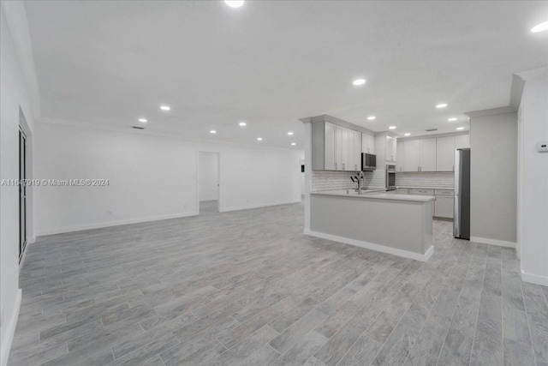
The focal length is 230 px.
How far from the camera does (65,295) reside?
2650 mm

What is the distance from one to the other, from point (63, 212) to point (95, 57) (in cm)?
473

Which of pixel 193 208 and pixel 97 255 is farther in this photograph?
pixel 193 208

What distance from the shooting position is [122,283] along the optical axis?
2.95m

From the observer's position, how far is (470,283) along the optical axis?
2.91m

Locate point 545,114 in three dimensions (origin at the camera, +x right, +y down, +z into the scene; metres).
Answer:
(3.30, -0.83, 2.85)

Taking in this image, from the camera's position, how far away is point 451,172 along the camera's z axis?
7086mm

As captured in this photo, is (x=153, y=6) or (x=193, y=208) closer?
(x=153, y=6)

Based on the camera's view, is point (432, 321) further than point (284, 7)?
Yes

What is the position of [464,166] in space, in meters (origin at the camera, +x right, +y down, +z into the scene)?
(3.96, -0.34, 4.87)

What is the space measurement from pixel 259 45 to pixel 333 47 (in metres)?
0.72

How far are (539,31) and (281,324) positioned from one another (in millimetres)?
3442

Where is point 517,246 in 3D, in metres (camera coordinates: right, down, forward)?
(4.09, 1.06, 3.93)

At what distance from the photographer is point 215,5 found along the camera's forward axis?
69.2 inches

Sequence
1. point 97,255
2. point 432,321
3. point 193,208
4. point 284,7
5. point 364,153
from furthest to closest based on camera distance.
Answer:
point 193,208
point 364,153
point 97,255
point 432,321
point 284,7

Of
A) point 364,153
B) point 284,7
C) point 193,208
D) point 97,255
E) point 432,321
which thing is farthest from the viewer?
point 193,208

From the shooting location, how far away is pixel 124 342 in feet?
6.22

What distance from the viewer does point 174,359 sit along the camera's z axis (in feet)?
5.62

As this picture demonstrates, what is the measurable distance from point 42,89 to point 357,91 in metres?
4.73

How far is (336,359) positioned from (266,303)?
3.02 feet

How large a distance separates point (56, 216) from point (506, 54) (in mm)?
8335

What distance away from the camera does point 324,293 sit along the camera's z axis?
2.66m

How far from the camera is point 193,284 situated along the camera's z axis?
2924 millimetres
